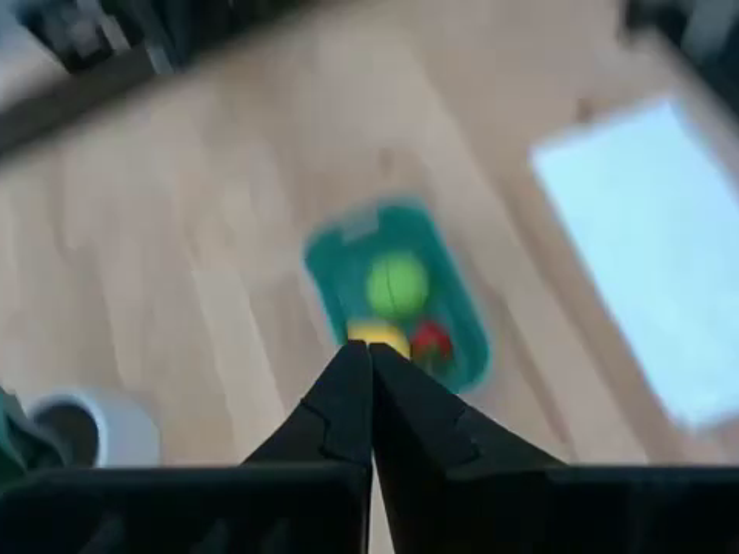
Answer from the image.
Subtracting the depth of the surface at (702,256) from that of the surface at (564,43) gives eight centimetres.
Of the two, the surface at (348,163) and the surface at (316,451), the one nearest the camera is the surface at (316,451).
The camera is separated from the surface at (211,265) by forty-five centimetres.
Relative to the camera, the surface at (102,159) sits at a depth of fifty-one centimetres.
